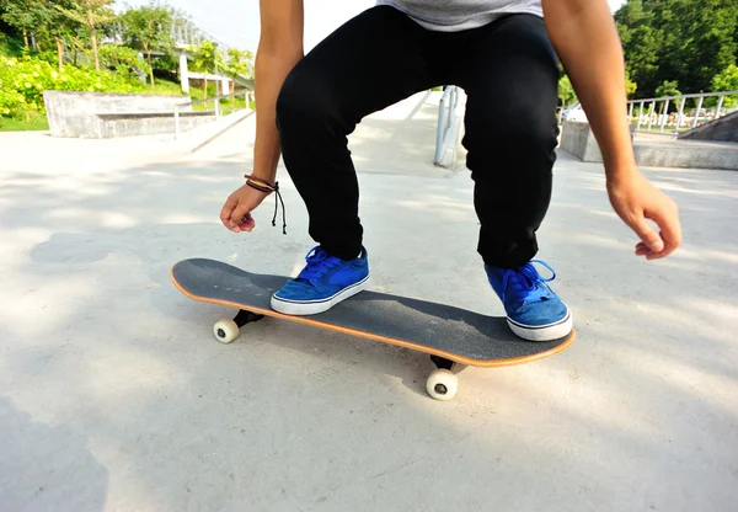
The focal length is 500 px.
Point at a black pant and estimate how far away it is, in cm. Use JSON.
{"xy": [402, 73], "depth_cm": 91.1}
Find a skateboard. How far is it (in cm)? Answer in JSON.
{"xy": [373, 321], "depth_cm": 96.5}
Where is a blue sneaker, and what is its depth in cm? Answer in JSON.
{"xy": [322, 283], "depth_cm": 100.9}
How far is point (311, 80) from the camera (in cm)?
85.8
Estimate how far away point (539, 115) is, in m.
0.761
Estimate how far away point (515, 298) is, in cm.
90.8
